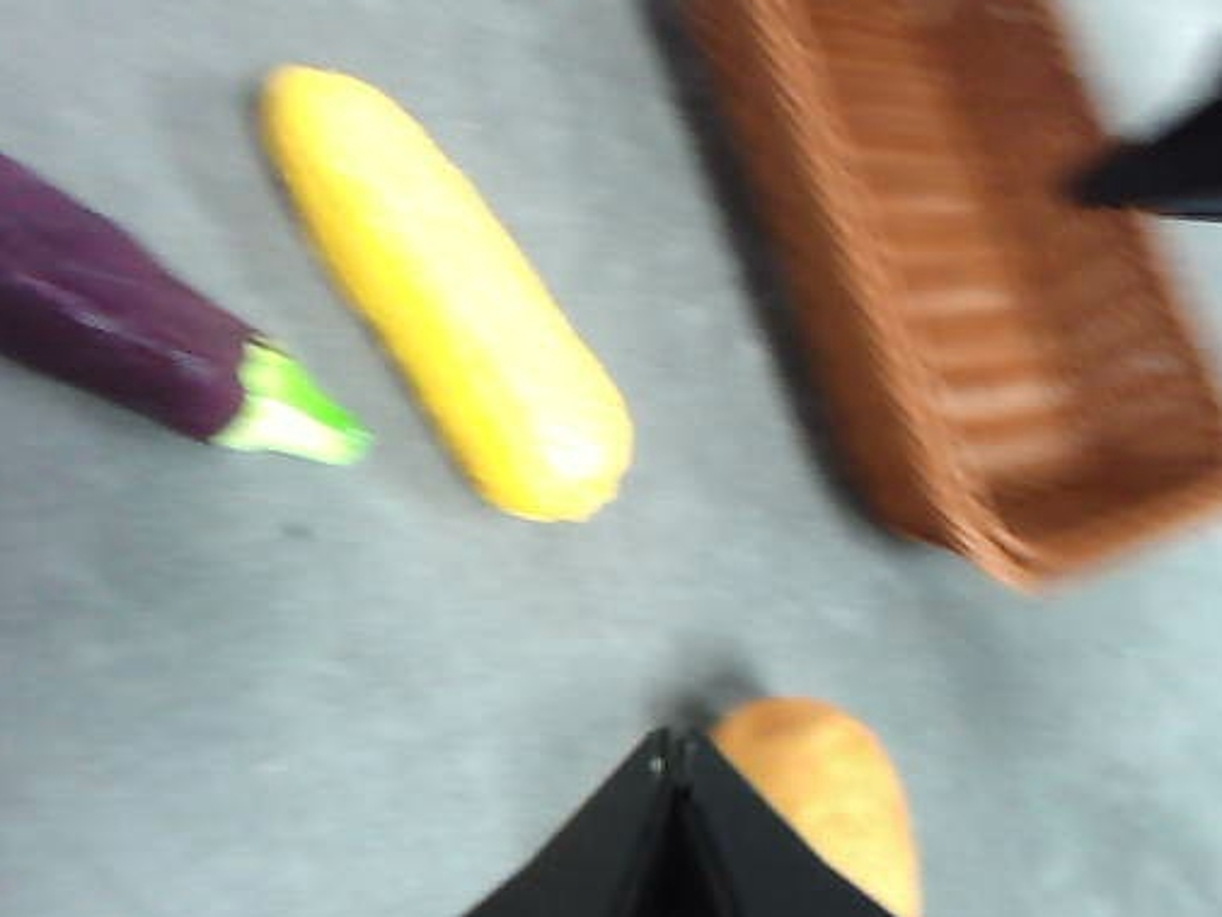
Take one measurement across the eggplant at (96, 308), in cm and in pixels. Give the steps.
True size ≈ 3.4 cm
Edges: (56, 375), (137, 243)
Size in the image = √((137 - 56)² + (375 - 243)²) = 155 px
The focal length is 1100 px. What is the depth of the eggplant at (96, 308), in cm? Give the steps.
Depth = focal length × true size / size in the image = 1100 × 3.4 / 155 = 24.1 cm
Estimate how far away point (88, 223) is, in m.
0.239
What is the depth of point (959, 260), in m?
0.485
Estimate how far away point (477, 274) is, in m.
0.286
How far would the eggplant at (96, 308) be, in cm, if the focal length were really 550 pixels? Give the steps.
Depth = focal length × true size / size in the image = 550 × 3.4 / 155 = 12.1 cm
